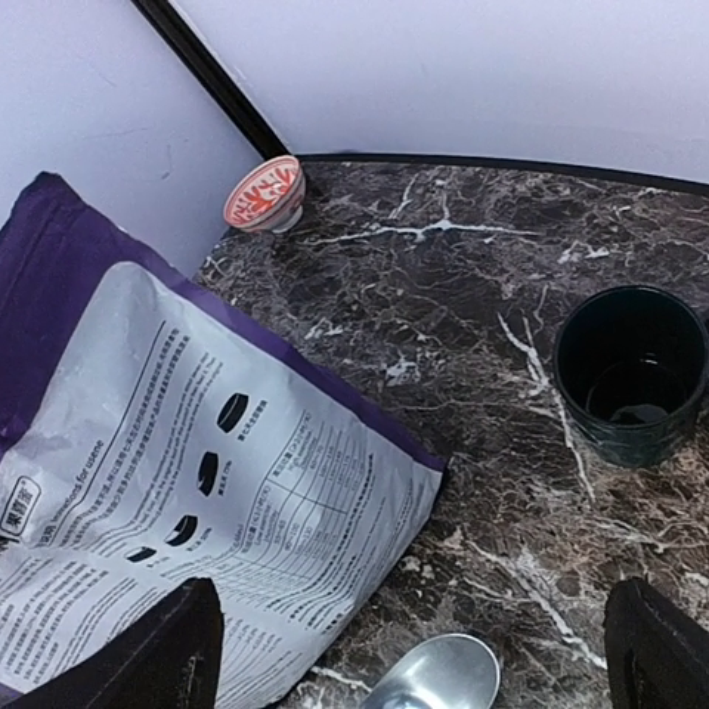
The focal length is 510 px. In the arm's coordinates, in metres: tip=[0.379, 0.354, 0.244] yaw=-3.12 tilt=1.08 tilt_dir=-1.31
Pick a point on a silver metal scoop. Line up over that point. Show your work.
Silver metal scoop: pixel (449, 671)
Going straight down, the gripper lands at: (566, 632)
Gap right in the image ≈ -0.058 m
Gap up in the image ≈ -0.020 m
Image right, in the arm's axes = (cos(yaw), sin(yaw)) = (cos(-3.12), sin(-3.12)) = (-1.000, -0.022)
Image up, in the arm's axes = (-sin(yaw), cos(yaw)) = (0.022, -1.000)
Move = gap right × image right + gap up × image up = -0.058 × (-1.000, -0.022) + (-0.020) × (0.022, -1.000) = (0.058, 0.021) m
New position = tip + move = (0.379, 0.354) + (0.058, 0.021) = (0.437, 0.375) m
Distance to move = √(0.058² + 0.021²) = 0.062 m
Lined up before the move (within 0.02 m)? 0.062 ≥ 0.02, so no
